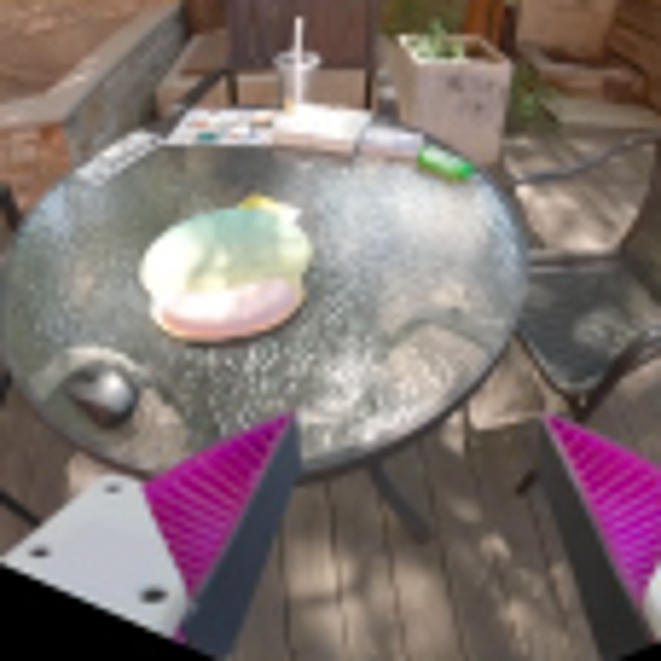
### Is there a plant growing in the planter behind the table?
Yes, a green plant.

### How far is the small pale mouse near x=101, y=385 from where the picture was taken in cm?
48.7

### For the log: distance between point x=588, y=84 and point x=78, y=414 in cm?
356.5

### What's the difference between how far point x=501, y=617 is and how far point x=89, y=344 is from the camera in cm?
39.2

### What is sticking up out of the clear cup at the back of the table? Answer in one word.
Straw

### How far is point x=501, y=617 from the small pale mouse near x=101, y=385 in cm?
95.2

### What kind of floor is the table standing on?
It is standing on a floor of wooden planks, like a deck.

